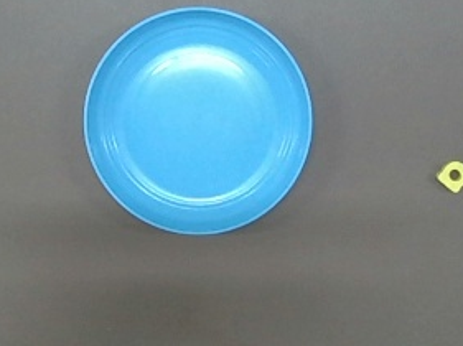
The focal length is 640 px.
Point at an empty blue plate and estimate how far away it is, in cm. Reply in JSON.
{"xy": [196, 119], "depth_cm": 57.1}
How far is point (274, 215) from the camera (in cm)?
58.6
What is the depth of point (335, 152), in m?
0.579
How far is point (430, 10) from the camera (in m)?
0.565
